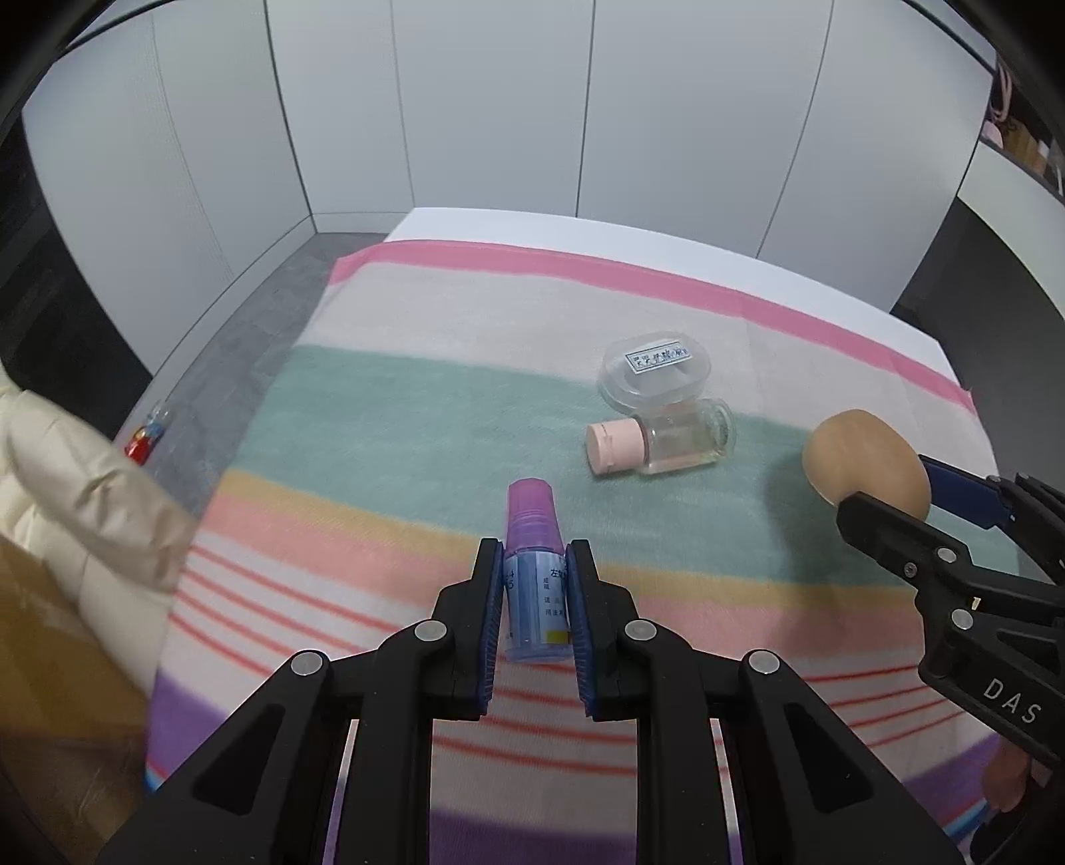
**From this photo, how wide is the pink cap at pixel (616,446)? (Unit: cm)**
approximately 2.2 centimeters

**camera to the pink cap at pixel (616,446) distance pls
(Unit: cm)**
approximately 15.1 centimeters

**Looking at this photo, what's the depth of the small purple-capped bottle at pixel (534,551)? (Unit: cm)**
approximately 11.0 centimeters

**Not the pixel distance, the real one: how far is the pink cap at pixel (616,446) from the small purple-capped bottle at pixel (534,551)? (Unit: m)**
approximately 0.060 meters

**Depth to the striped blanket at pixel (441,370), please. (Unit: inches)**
approximately 7.6 inches

